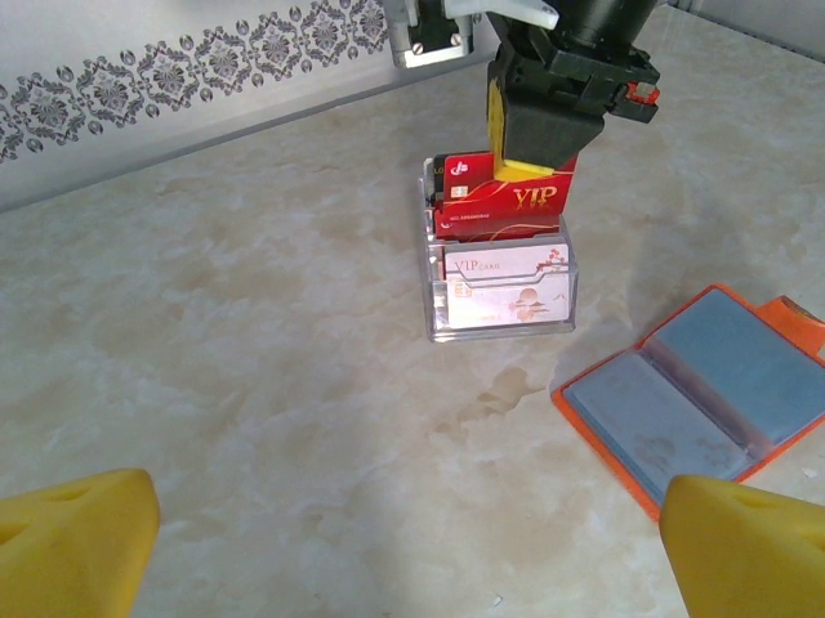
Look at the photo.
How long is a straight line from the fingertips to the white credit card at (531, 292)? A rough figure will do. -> 28 cm
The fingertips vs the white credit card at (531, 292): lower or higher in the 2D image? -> lower
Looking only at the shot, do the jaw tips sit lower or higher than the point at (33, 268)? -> lower
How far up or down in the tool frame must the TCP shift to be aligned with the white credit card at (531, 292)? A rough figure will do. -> down 7 cm
